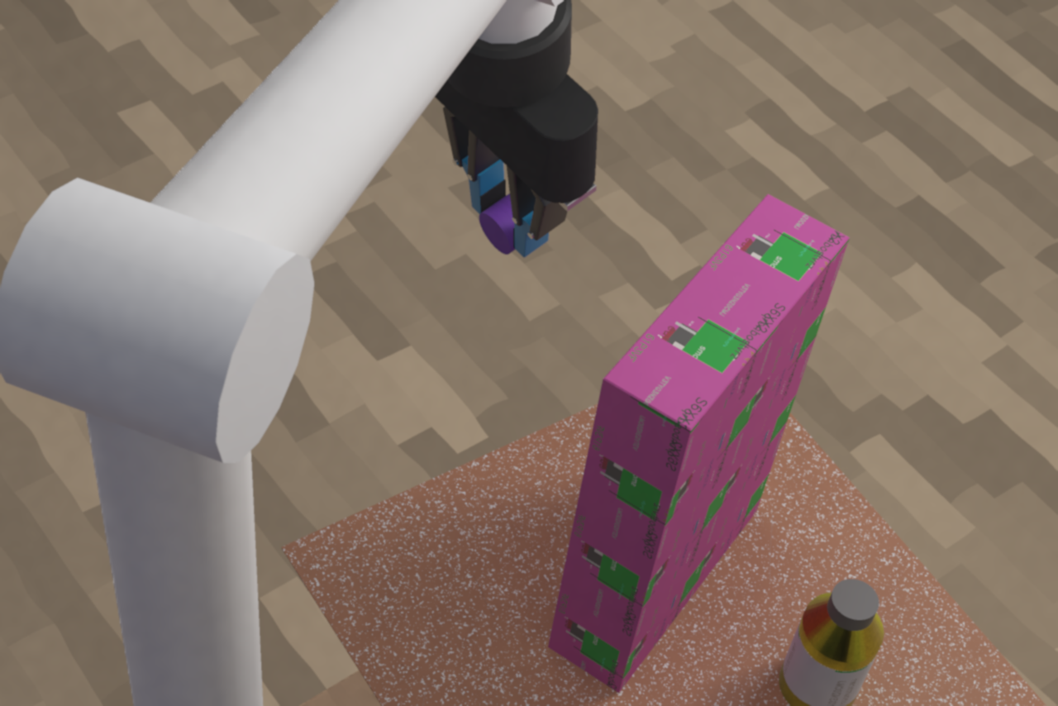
Find the distance between the spot at (799, 68) and the camera. In m, please.
Answer:
2.6 m
Estimate, in the real 3D scene, the distance from the box seen at (690, 437) to the bottle seen at (833, 647). In m, please.
Answer:
0.2 m
2 m — is the box seen at (690, 437) closer than that to the camera? Reply YES or NO.
Answer:
YES
Relative to the camera, is the bottle seen at (833, 647) farther off than the spot at (433, 105)? Reply YES or NO.
Answer:
NO
The spot at (1022, 702) and the spot at (259, 447): how much farther off is the second one? In m, please.
Answer:
0.9 m
Range to the spot at (486, 310)? In m, please.
Answer:
2.2 m
Distance of the spot at (286, 688) from camera < 0.8 m? Reply YES or NO.
Answer:
NO
I want to know how far the spot at (86, 146) is from the camera. In m, please.
Answer:
2.4 m
